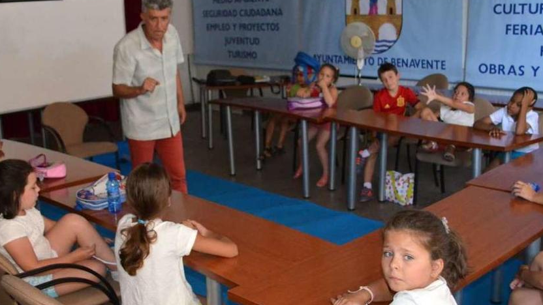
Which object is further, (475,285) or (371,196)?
(371,196)

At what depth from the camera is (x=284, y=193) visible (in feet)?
17.6

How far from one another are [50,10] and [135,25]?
2217mm

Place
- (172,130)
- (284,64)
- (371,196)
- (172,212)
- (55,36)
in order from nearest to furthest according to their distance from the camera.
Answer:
(172,212)
(172,130)
(371,196)
(55,36)
(284,64)

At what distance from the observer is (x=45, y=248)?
2671 mm

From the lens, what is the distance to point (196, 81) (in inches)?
300

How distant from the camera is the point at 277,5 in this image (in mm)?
8230

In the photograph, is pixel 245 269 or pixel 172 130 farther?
pixel 172 130

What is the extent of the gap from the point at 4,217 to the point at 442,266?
1729 mm

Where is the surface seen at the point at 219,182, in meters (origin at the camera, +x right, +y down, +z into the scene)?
(-0.47, 0.27, 5.69)

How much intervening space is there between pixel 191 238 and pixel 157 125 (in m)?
1.93

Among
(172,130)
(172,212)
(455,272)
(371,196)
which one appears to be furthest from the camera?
(371,196)

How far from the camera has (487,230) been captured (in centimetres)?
241

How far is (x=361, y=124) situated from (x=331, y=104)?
767 mm

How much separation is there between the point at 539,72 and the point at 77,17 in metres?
4.80

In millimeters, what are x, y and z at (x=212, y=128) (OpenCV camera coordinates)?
(-753, -312, 8052)

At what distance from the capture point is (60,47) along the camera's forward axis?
6863 millimetres

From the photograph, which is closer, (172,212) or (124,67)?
(172,212)

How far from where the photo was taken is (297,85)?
583 centimetres

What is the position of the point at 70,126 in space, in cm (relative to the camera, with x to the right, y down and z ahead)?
(-177, -23, 556)

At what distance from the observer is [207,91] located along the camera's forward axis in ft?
24.3

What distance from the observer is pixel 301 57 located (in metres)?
6.05

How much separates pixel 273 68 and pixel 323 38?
38.5 inches
